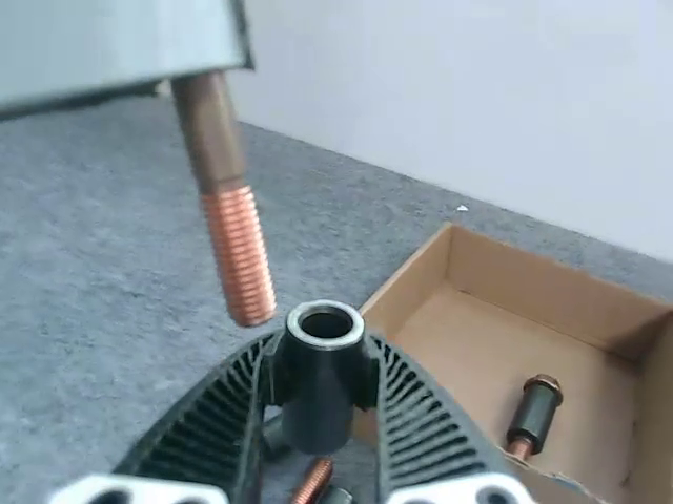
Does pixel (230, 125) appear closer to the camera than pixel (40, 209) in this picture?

yes

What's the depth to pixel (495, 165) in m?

0.457

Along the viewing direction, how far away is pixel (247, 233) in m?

0.094

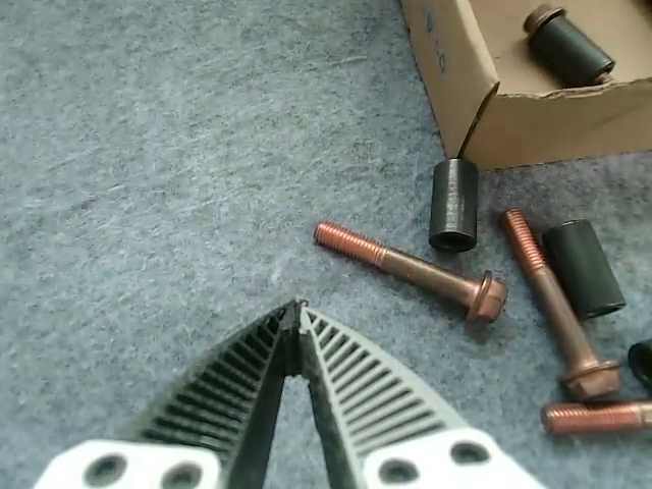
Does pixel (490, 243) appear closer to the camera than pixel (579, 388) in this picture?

no

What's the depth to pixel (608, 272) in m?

0.164

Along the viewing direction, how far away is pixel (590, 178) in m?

0.197

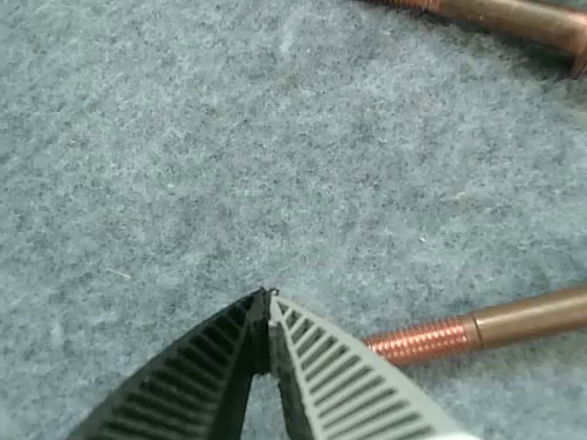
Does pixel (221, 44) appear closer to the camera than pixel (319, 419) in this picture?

no

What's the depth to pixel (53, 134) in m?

0.153

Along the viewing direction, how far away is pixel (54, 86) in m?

0.155

